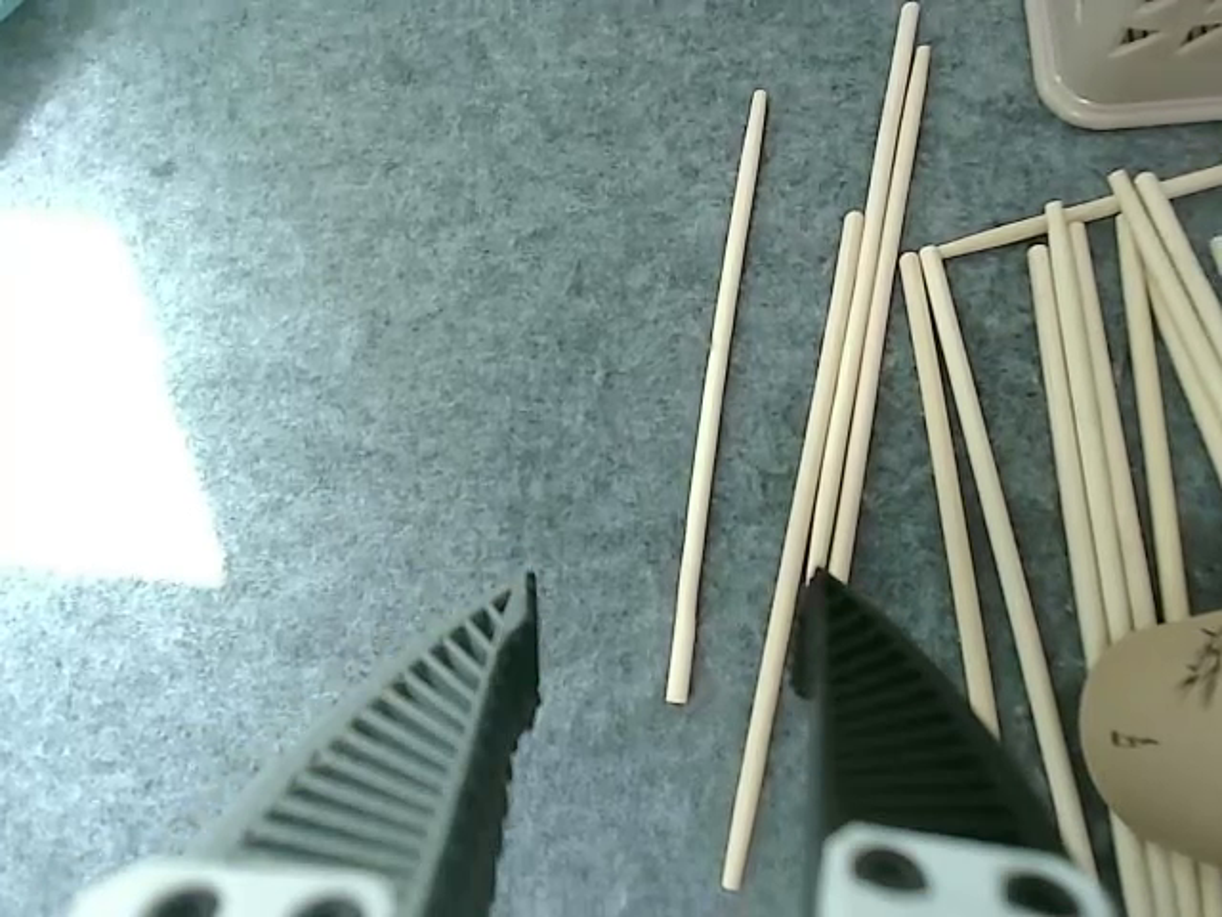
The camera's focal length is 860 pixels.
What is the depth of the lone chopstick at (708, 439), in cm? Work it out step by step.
True span ≈ 19.3 cm
Edge pixels: (674, 704), (755, 92)
Apparent span = √((755 − 674)² + (704 − 92)²) = 617 px
Depth = focal length × true span ÷ apparent span = 860 × 19.3 ÷ 617 = 26.9 cm
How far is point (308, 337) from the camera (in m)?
0.286
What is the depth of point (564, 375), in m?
0.267
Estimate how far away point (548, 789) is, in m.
0.235
